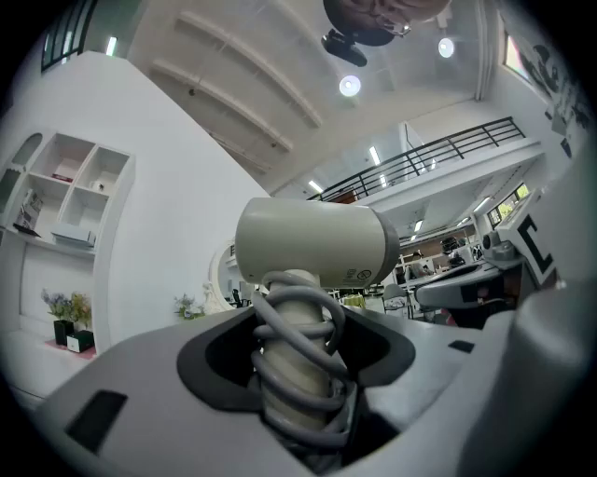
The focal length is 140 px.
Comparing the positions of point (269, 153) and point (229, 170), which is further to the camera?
point (269, 153)

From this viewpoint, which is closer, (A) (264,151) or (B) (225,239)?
(B) (225,239)

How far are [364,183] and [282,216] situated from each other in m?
4.352

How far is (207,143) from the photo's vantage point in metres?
1.206

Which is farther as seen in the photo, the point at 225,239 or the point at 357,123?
the point at 357,123

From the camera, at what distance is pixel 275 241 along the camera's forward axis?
10.1 cm

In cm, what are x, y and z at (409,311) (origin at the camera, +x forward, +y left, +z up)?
(212.1, -213.3, -140.1)

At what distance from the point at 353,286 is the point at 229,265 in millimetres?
1184

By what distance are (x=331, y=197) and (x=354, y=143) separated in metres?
2.004

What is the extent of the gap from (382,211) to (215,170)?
3.352m

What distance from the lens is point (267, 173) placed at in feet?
19.600

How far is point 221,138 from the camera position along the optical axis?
4.004 m

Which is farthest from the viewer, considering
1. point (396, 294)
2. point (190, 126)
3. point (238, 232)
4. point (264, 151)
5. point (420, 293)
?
point (264, 151)

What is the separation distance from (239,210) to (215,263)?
0.588 metres

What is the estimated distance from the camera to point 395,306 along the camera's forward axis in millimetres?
1931

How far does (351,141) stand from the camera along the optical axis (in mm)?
3970

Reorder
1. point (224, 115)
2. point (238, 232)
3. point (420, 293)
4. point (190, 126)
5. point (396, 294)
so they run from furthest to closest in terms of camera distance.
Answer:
1. point (224, 115)
2. point (396, 294)
3. point (190, 126)
4. point (420, 293)
5. point (238, 232)

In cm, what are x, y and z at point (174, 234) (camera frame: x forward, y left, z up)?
(81.8, 87.5, 3.4)

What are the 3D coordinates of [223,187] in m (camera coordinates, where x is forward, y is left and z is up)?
(1.251, 0.733, 0.507)

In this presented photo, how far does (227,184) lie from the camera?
1293 millimetres

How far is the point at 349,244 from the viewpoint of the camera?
0.102 metres

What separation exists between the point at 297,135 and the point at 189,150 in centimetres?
498.5

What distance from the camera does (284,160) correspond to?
17.798ft
